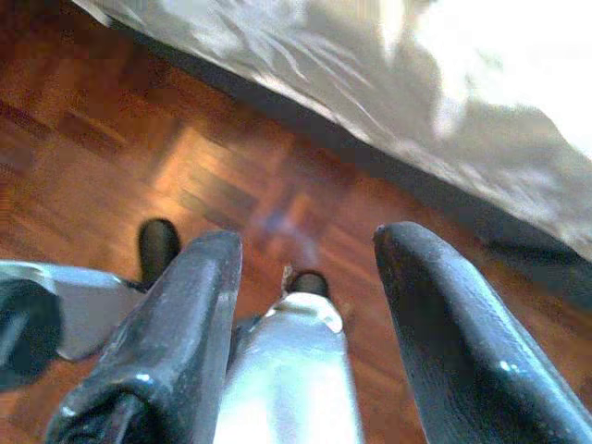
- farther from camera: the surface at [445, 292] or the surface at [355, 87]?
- the surface at [355, 87]
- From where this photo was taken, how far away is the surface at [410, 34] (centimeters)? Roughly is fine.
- ~27 centimeters
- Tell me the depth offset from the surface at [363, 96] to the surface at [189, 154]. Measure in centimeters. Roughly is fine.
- ~33 centimeters
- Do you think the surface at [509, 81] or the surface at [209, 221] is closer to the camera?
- the surface at [509, 81]
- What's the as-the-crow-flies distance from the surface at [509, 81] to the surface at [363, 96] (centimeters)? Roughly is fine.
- ~12 centimeters
